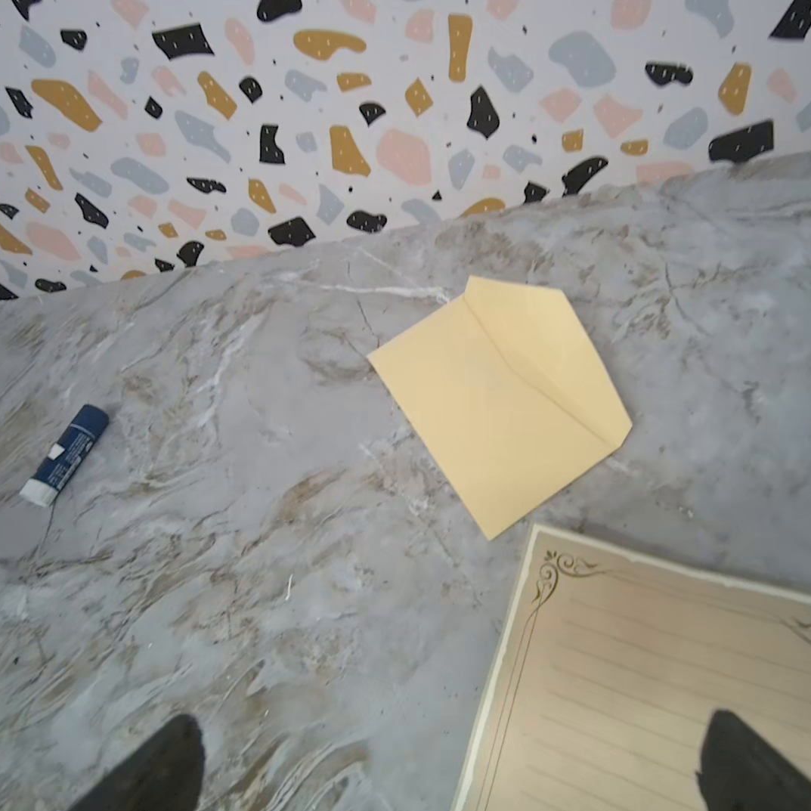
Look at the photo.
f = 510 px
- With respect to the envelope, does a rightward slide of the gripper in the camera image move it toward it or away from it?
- Toward it
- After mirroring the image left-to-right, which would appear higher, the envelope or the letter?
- The envelope
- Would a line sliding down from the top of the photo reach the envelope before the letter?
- Yes
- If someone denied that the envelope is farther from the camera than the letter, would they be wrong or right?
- Wrong
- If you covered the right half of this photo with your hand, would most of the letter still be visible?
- No
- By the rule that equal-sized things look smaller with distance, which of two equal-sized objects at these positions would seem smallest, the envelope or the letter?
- The envelope
